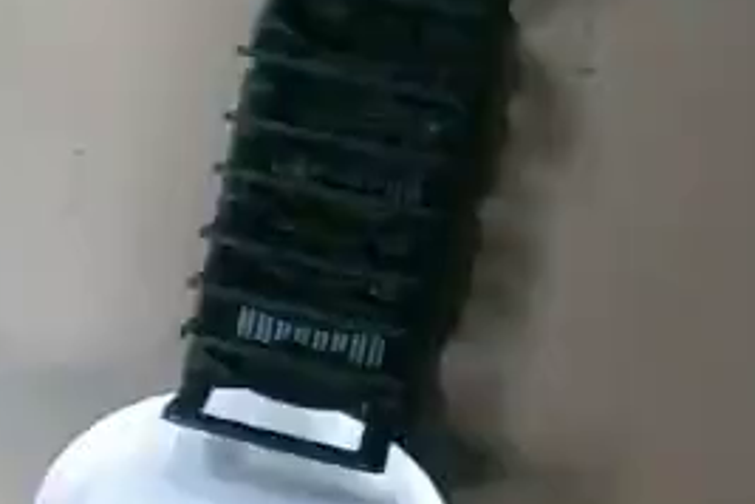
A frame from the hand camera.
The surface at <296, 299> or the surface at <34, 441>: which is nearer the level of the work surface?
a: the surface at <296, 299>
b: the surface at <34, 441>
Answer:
b: the surface at <34, 441>
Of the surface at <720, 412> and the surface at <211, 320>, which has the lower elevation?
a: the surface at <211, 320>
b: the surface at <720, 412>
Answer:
b: the surface at <720, 412>
